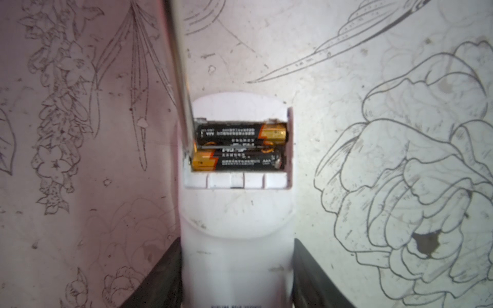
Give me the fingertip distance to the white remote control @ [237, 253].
approximately 1.9 cm

